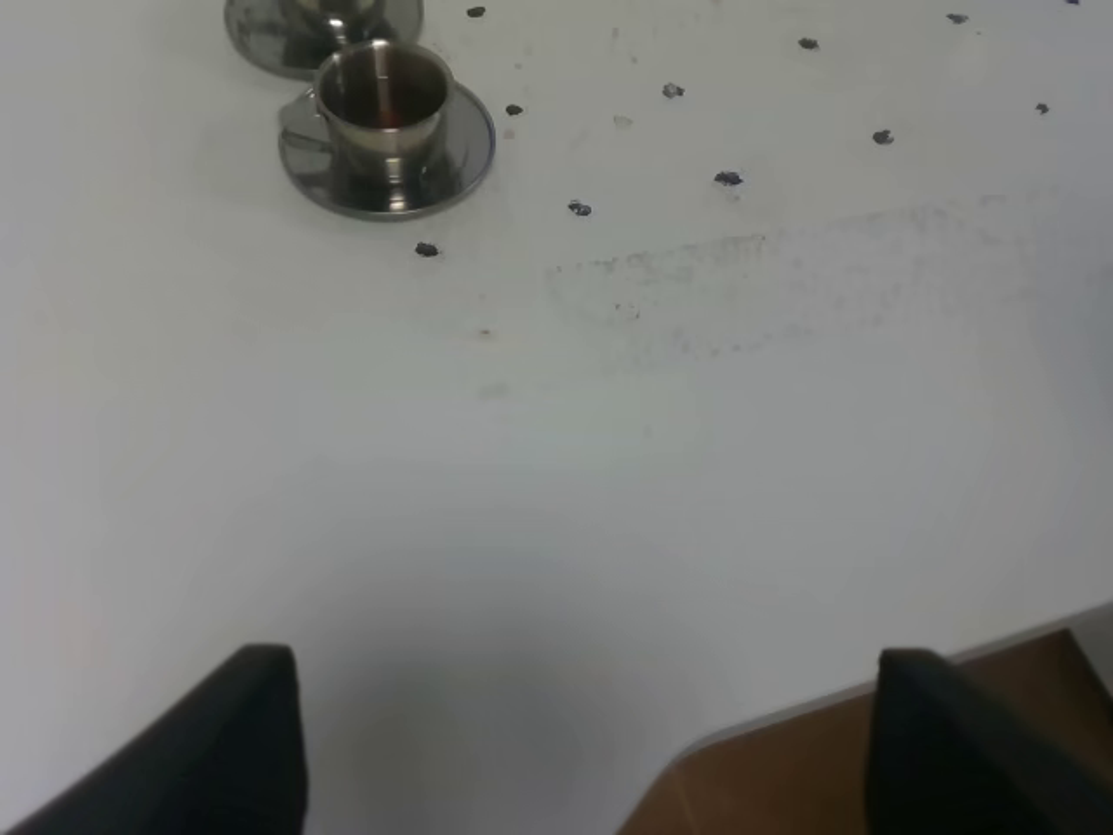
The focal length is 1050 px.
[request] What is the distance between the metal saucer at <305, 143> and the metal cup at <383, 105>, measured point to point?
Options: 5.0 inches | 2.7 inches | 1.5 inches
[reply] 1.5 inches
